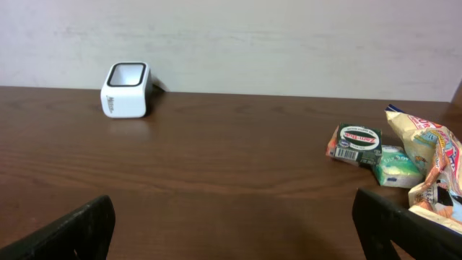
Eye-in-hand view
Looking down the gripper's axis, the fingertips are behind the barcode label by 0.25 m.
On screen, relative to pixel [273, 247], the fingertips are higher.
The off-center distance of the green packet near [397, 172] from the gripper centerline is 0.24 m right.
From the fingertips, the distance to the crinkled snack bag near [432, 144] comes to 0.34 m.
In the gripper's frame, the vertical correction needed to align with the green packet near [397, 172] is 0.12 m down.
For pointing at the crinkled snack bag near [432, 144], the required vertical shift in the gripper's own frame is down.
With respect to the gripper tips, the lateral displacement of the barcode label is 0.18 m right.
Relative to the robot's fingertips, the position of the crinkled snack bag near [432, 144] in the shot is higher.
